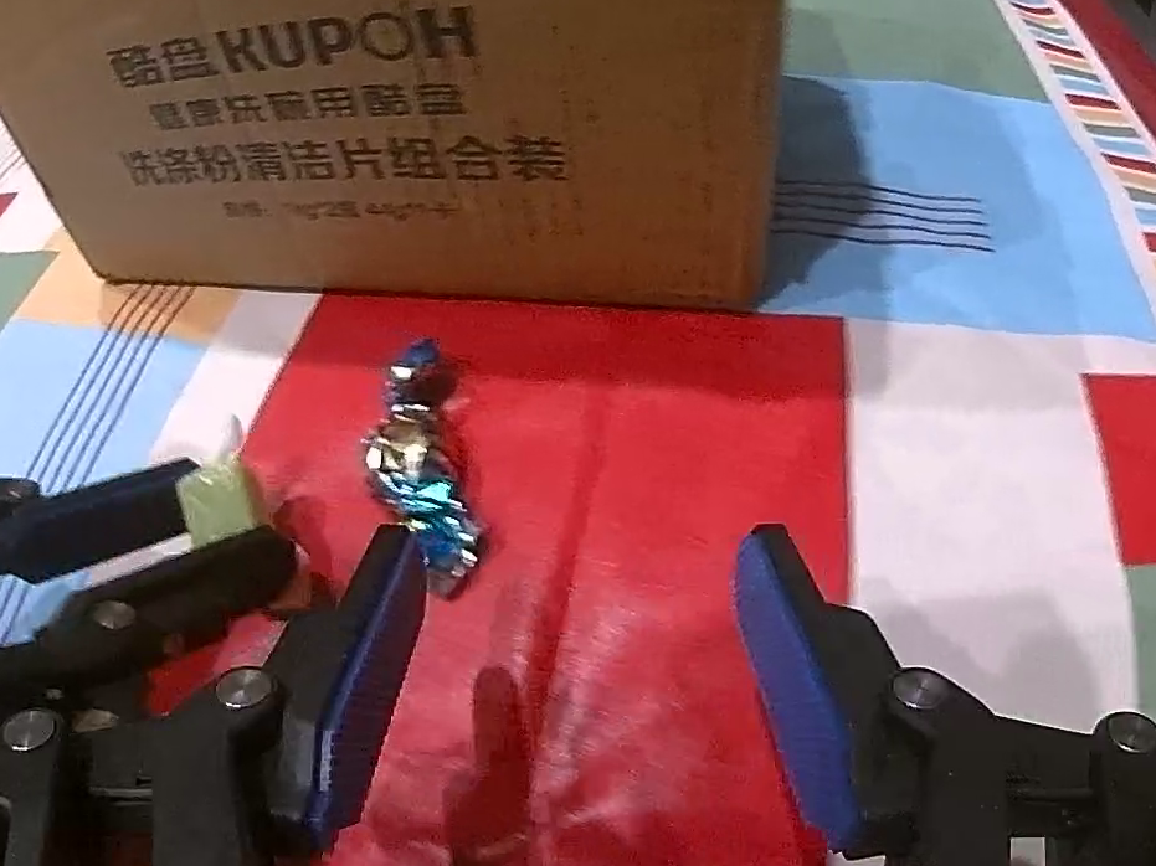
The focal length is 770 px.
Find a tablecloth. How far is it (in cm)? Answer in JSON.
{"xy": [967, 474], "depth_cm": 16.9}
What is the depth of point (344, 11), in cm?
15.0
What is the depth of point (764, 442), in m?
0.183
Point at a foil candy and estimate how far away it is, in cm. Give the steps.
Pixel: (421, 462)
Edges: (368, 480), (459, 463)
Apparent size = sqrt((459 - 368)^2 + (480 - 463)^2) = 93 px
True size ≈ 2.2 cm
Distance from the camera = focal length * true size / apparent size = 770 * 2.2 / 93 = 18.2 cm
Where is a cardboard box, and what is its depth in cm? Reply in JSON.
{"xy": [396, 27], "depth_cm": 15.2}
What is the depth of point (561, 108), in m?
0.163
